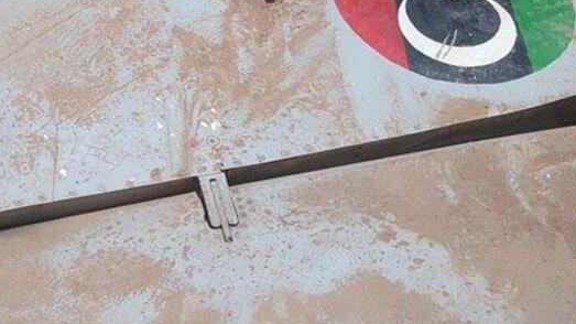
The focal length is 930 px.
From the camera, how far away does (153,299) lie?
201 centimetres

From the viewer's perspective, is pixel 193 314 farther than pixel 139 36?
No

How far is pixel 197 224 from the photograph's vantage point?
211cm

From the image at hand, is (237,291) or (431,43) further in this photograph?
(431,43)

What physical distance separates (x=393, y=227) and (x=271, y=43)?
0.59 metres

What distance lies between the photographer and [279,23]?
2.42m

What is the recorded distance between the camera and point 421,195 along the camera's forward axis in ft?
7.17

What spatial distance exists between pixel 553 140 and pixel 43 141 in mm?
1239

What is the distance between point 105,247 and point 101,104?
37cm

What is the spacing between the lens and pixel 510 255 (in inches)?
83.1

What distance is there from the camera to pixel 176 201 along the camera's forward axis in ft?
7.07

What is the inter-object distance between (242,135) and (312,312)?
1.53 ft

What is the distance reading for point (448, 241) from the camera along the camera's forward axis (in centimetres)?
212

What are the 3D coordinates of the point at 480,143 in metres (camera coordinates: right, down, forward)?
(0.47, -0.05, 2.29)

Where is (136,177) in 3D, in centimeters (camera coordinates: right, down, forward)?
(-35, 4, 214)

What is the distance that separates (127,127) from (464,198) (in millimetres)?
814

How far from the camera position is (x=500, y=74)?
2.36 meters

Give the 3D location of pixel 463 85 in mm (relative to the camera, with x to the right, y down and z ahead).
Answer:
(439, -193, 2335)

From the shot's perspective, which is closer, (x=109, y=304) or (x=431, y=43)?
(x=109, y=304)

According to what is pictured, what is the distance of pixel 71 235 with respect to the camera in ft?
6.93

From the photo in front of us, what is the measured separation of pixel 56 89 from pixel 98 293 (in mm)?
539
